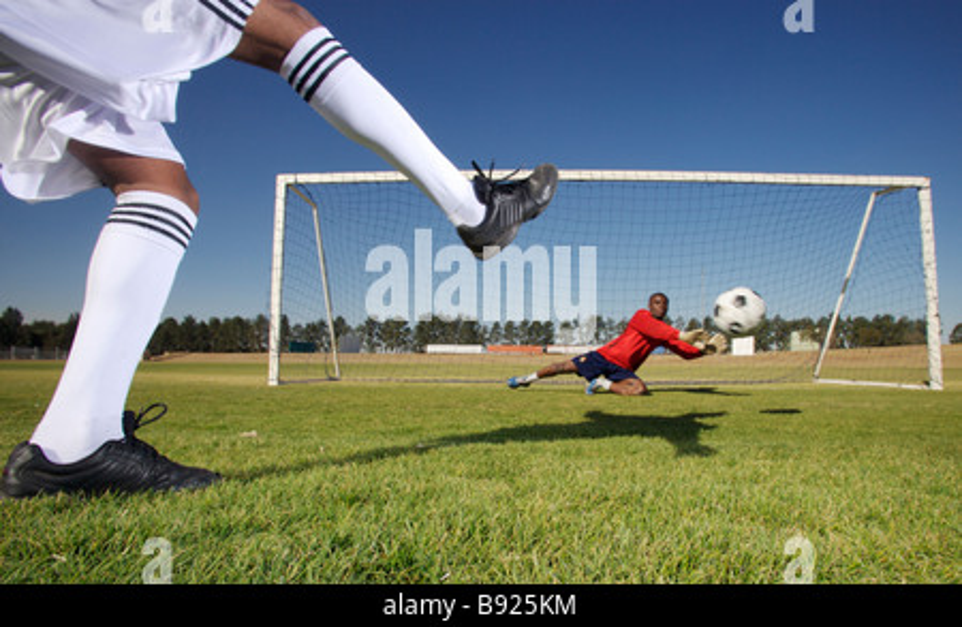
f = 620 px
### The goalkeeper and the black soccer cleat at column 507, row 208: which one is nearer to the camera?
black soccer cleat

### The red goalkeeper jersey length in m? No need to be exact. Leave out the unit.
0.7

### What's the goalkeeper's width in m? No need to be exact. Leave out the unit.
0.5

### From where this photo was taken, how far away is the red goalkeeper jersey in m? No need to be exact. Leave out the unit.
4.3

